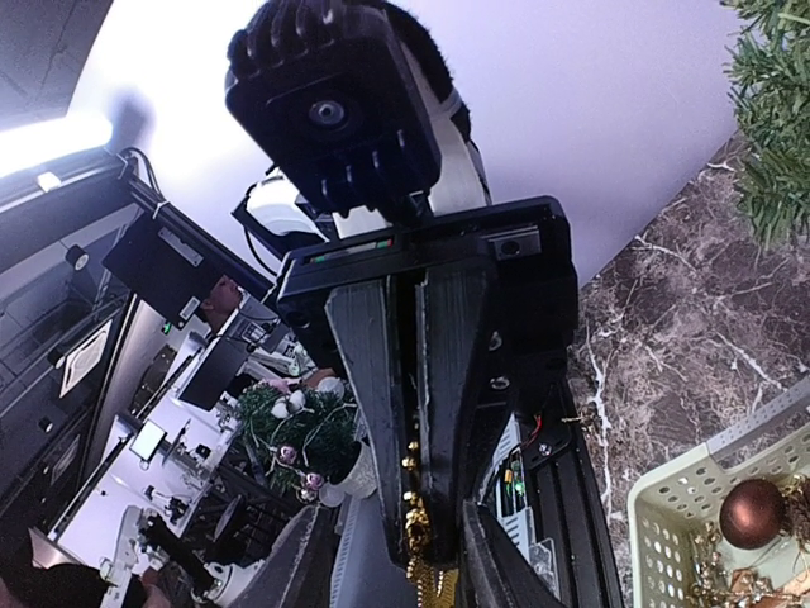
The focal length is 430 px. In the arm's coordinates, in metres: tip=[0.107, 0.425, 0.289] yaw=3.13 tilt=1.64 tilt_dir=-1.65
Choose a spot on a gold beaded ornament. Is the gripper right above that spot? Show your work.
Gold beaded ornament: pixel (411, 513)
Spot straight below the gripper: (400, 527)
Error right in the image ≈ 0.005 m
Error up in the image ≈ 0.000 m
Image right, in the arm's axes = (cos(yaw), sin(yaw)) = (cos(3.13), sin(3.13)) = (-1.000, 0.012)
Image up, in the arm's axes = (-sin(yaw), cos(yaw)) = (-0.012, -1.000)
Move = error right × image right + error up × image up = 0.005 × (-1.000, 0.012) + 0.000 × (-0.012, -1.000) = (-0.005, 0.000) m
Target = tip + move = (0.107, 0.425) + (-0.005, 0.000) = (0.102, 0.425) m
Distance to move = √((-0.005)² + 0.000²) = 0.005 m
Lined up (within 0.02 m)? 0.005 < 0.02, so yes
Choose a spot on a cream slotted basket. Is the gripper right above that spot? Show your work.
Cream slotted basket: pixel (709, 475)
Spot straight below the gripper: (400, 527)
Error right in the image ≈ 0.059 m
Error up in the image ≈ 0.098 m
Image right, in the arm's axes = (cos(yaw), sin(yaw)) = (cos(3.13), sin(3.13)) = (-1.000, 0.012)
Image up, in the arm's axes = (-sin(yaw), cos(yaw)) = (-0.012, -1.000)
Move = error right × image right + error up × image up = 0.059 × (-1.000, 0.012) + 0.098 × (-0.012, -1.000) = (-0.060, -0.097) m
Target = tip + move = (0.107, 0.425) + (-0.060, -0.097) = (0.047, 0.328) m
Distance to move = √((-0.060)² + (-0.097)²) = 0.114 m
Lined up (within 0.02 m)? 0.114 ≥ 0.02, so no
